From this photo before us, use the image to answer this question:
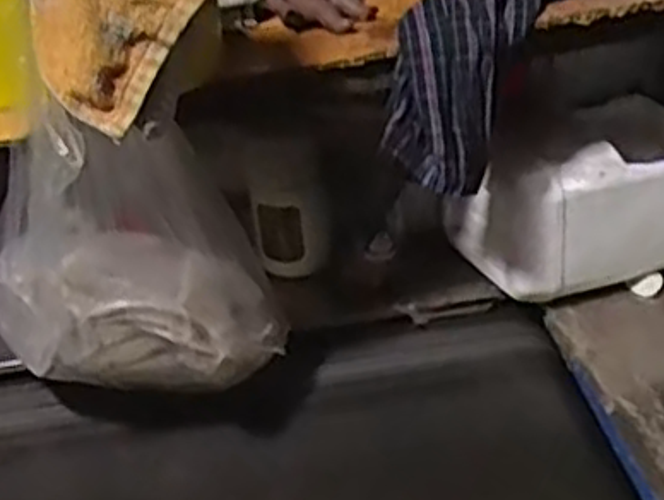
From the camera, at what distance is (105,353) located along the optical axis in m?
0.779

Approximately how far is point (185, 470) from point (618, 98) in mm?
580

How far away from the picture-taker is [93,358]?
784 mm

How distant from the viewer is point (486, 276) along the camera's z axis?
0.976 metres

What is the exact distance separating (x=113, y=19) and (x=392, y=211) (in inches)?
16.01

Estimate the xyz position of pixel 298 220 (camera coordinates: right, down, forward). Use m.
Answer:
(-0.033, -0.030, 1.001)

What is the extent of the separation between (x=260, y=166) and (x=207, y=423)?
27.4cm

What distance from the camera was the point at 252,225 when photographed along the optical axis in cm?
102.7

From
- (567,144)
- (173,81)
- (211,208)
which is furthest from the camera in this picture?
(567,144)

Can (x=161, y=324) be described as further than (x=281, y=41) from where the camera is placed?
No

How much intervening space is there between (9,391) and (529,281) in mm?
475

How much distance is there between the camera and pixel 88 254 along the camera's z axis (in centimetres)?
75.9

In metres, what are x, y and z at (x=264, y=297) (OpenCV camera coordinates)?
(-0.056, 0.039, 0.841)

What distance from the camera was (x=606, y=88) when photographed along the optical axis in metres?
1.089

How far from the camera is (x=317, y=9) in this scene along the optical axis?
847 mm

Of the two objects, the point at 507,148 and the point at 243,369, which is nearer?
the point at 243,369

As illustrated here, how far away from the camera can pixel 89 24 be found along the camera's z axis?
638 millimetres

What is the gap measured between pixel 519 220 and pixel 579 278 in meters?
0.077

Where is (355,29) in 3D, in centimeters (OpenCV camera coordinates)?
(1.9, -18.0, 82.8)

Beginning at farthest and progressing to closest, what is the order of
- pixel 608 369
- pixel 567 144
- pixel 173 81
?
pixel 567 144, pixel 608 369, pixel 173 81

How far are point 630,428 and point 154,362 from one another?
0.370 meters

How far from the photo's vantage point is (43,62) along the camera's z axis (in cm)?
66.6
